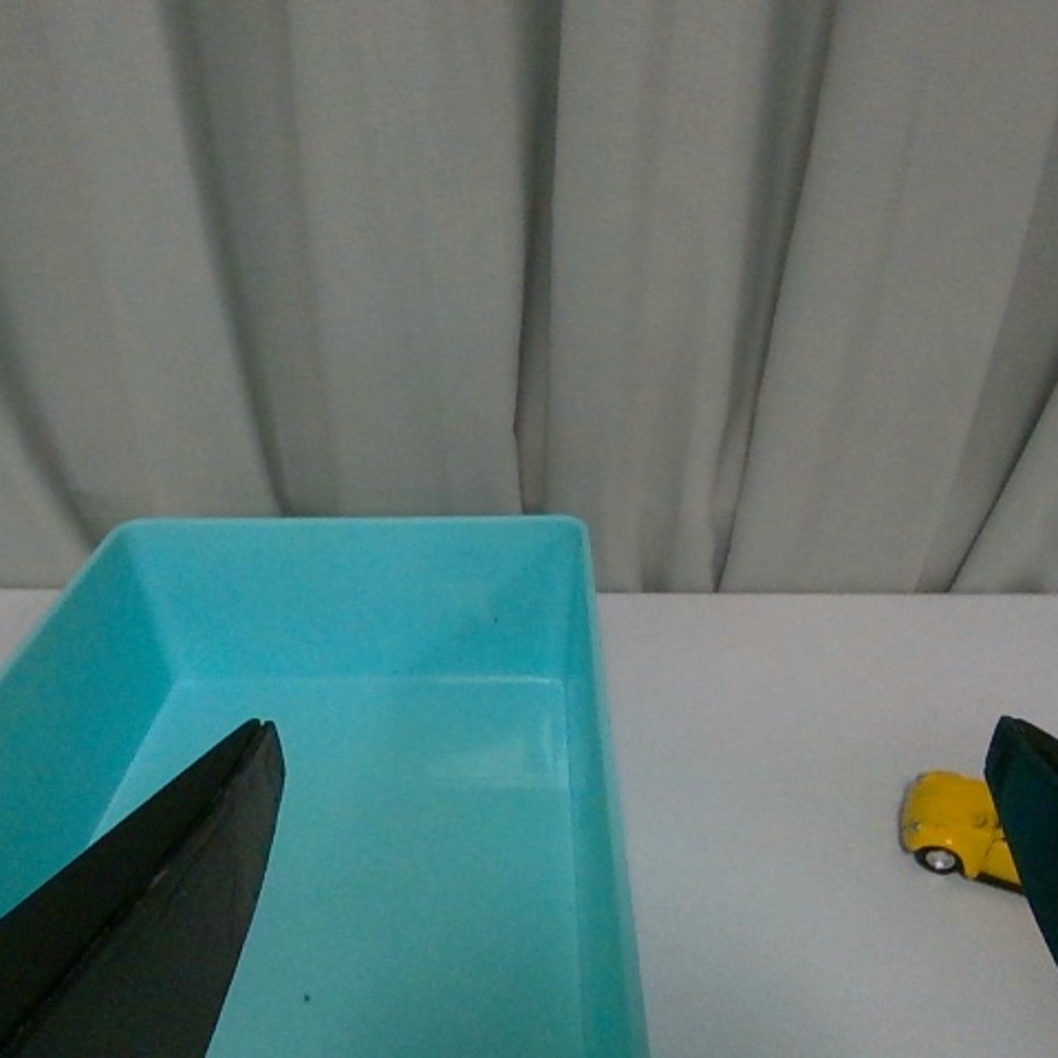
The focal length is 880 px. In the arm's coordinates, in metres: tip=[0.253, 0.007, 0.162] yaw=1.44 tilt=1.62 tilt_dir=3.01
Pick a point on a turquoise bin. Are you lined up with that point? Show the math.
Turquoise bin: at (441, 915)
Spot straight below the gripper: below the picture
Gap right in the picture ≈ -0.045 m
Gap up in the picture ≈ 0.173 m
Picture right, in the arm's axes = (cos(yaw), sin(yaw)) = (cos(1.44), sin(1.44)) = (0.130, 0.991)
Picture up, in the arm's axes = (-sin(yaw), cos(yaw)) = (-0.991, 0.130)
Move = gap right · picture right + gap up · picture up = -0.045 · (0.130, 0.991) + 0.173 · (-0.991, 0.130) = (-0.177, -0.022) m
Goal = tip + move = (0.253, 0.007) + (-0.177, -0.022) = (0.076, -0.015) m
Distance to move = √((-0.177)² + (-0.022)²) = 0.178 m
Lined up (within 0.02 m)? 0.178 ≥ 0.02, so no
